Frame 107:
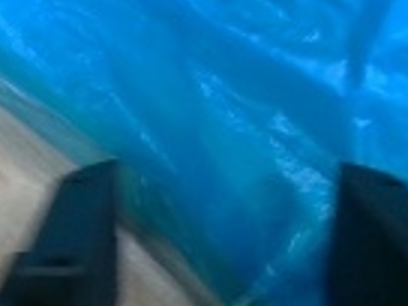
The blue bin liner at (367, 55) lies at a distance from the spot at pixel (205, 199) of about 39 millimetres.
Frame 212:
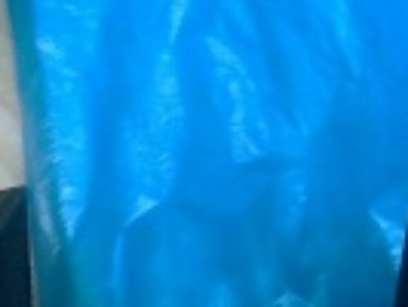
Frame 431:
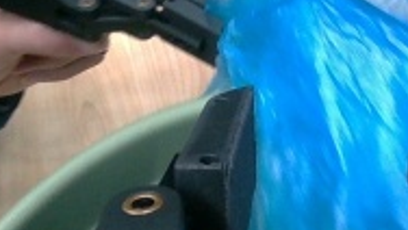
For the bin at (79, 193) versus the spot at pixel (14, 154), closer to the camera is the bin at (79, 193).
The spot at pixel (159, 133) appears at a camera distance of 180 millimetres.
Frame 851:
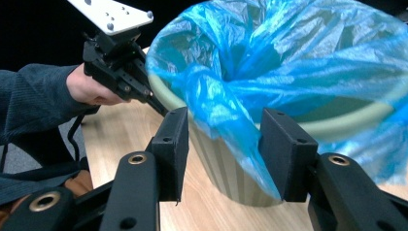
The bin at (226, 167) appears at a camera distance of 210 millimetres.
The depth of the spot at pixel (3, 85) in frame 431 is 281 millimetres.
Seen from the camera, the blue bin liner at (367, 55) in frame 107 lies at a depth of 113 millimetres.
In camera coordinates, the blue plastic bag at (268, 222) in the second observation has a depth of 118 millimetres.
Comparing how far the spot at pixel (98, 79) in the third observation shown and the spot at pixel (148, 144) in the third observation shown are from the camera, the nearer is the spot at pixel (148, 144) in the third observation shown.
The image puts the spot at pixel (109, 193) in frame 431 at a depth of 185 millimetres.
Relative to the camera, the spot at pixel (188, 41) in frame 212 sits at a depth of 130 millimetres.
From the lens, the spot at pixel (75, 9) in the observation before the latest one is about 200 millimetres away.
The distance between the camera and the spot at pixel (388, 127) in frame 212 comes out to 125 millimetres.
